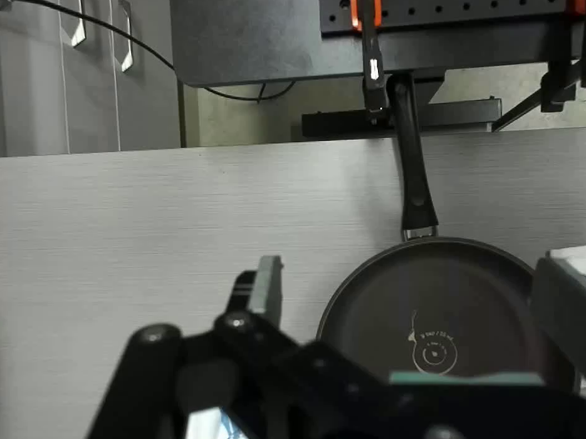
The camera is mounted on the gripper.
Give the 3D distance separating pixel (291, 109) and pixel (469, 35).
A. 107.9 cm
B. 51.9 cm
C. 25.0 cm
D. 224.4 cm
A. 107.9 cm

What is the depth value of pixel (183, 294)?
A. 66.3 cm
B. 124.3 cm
A. 66.3 cm

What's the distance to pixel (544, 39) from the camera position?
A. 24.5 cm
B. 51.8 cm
B. 51.8 cm

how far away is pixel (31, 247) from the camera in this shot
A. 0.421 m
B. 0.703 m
B. 0.703 m

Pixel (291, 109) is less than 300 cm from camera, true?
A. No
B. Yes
B. Yes

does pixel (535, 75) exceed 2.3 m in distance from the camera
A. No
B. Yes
A. No

